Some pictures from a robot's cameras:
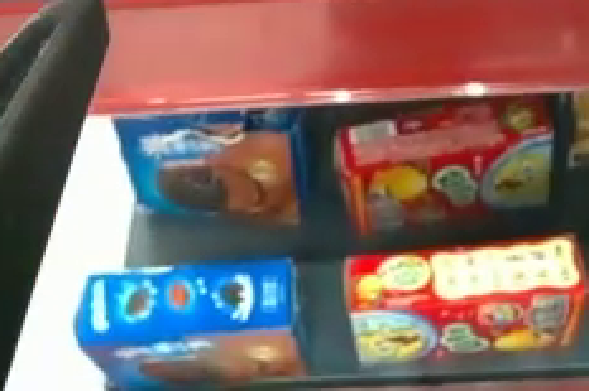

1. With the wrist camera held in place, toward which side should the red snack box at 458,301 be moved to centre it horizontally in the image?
Left.
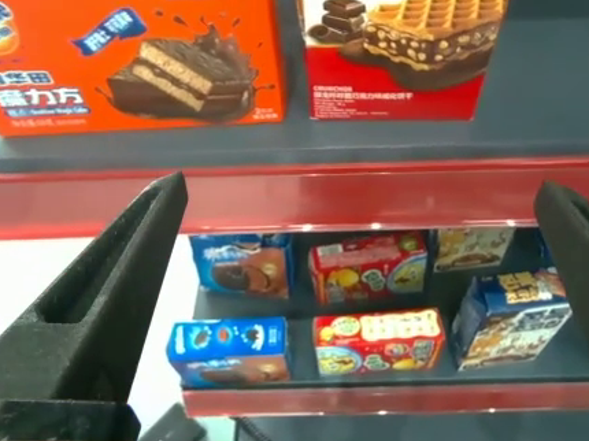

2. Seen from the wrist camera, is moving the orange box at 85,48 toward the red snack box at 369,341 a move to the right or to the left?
Right.
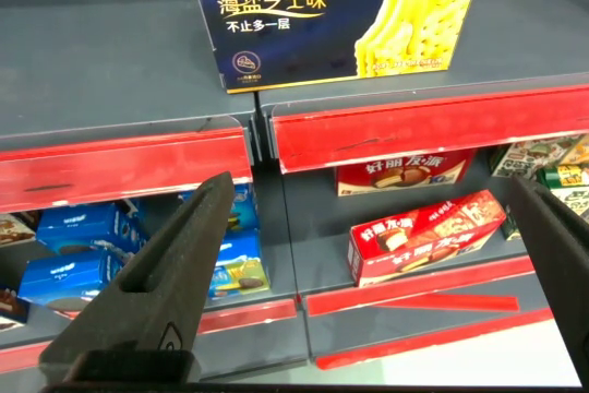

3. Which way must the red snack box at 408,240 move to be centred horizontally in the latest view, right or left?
Left.
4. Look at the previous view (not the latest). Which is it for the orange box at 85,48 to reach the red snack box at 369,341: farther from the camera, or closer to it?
Farther.
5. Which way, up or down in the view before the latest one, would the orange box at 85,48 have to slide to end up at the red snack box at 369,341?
Down.
